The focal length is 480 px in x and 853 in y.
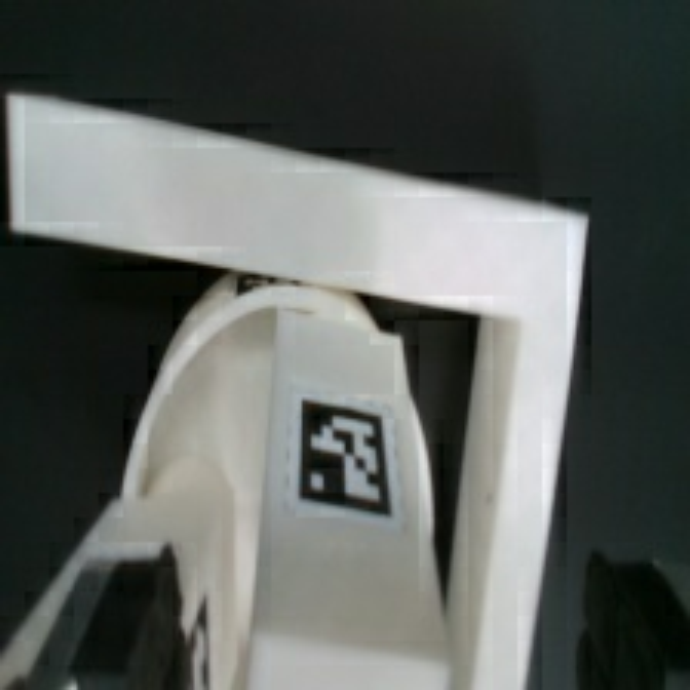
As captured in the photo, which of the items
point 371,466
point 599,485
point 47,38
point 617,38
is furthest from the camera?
point 599,485

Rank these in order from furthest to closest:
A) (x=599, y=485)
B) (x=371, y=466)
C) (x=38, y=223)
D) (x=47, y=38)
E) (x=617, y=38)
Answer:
(x=599, y=485) > (x=617, y=38) > (x=47, y=38) > (x=38, y=223) > (x=371, y=466)

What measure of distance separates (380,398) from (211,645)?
5.7 centimetres

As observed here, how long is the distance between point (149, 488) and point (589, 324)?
0.169 metres

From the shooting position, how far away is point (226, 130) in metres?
0.165

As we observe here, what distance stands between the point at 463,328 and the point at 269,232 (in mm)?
84

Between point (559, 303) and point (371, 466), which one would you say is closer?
point (371, 466)

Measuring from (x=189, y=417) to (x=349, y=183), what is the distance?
0.072m

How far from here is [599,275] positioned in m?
0.195

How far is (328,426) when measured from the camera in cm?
11.2

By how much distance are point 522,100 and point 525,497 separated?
81mm

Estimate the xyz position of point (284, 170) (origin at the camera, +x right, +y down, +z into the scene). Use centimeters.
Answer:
(-1.9, -2.7, 13.9)

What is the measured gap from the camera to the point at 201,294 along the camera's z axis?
171mm

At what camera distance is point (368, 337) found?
135mm

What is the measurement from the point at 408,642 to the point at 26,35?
0.504 ft

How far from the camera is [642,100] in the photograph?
187 millimetres

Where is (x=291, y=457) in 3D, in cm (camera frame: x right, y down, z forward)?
(-1.3, 1.4, 10.4)

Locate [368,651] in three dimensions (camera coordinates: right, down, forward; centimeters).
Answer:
(0.3, 3.0, 8.3)

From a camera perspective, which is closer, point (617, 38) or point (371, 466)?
point (371, 466)

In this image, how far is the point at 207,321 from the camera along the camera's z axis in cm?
14.0

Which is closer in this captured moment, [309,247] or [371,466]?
[371,466]

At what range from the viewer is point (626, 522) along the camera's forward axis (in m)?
0.214

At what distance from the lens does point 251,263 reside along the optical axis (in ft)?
0.465
